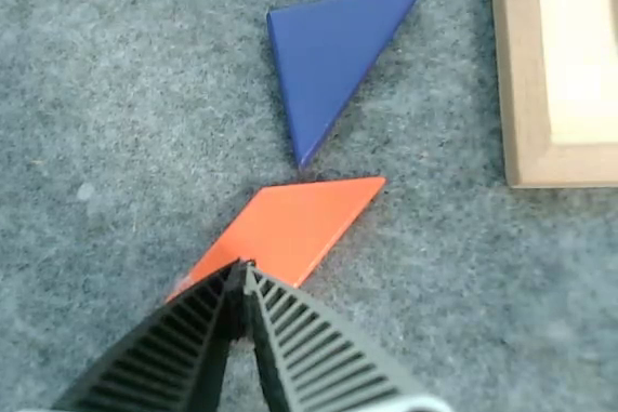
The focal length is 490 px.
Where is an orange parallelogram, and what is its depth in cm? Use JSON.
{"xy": [294, 228], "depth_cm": 13.2}
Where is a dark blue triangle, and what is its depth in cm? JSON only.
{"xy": [331, 48], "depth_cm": 13.9}
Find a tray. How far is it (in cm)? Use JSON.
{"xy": [525, 64], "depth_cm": 13.7}
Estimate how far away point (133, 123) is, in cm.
15.1
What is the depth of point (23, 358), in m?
0.142
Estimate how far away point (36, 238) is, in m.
0.148
